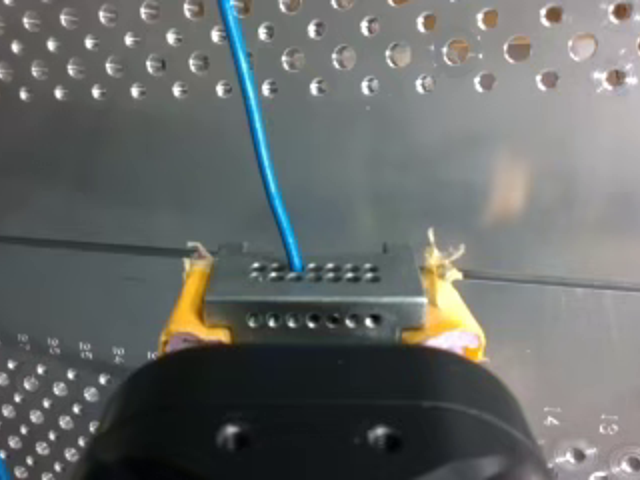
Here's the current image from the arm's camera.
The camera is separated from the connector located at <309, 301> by 11.5 centimetres.
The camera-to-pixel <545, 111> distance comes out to 20.9 centimetres.
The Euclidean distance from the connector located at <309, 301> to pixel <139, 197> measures 18.2 centimetres.
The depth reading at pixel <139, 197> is 27.5 centimetres.
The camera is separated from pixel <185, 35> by 24.7 centimetres.
